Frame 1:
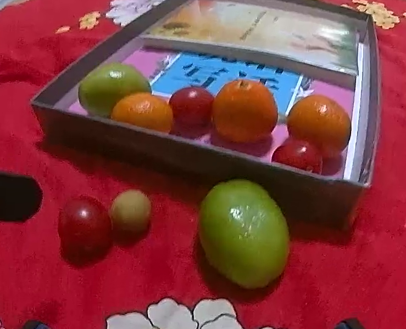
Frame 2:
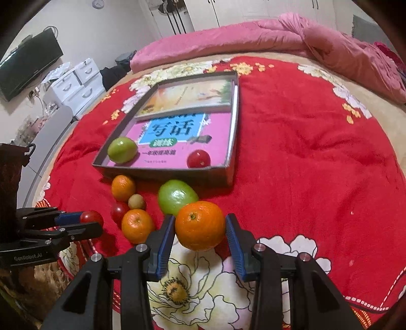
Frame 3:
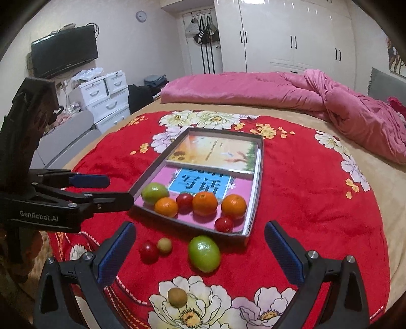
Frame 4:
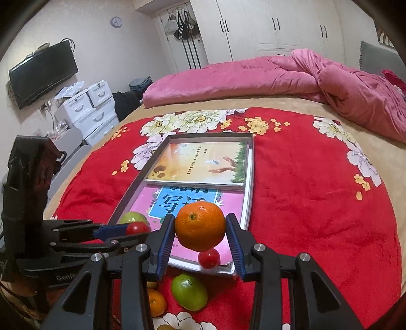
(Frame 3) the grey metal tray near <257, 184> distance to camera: 28.0 cm
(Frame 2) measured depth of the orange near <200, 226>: 10.3 cm
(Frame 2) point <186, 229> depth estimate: 10.5 cm
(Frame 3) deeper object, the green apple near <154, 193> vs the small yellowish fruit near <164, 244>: The green apple
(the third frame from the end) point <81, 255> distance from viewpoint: 16.9 cm
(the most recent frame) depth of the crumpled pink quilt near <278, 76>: 52.1 cm
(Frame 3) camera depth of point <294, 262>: 6.3 cm
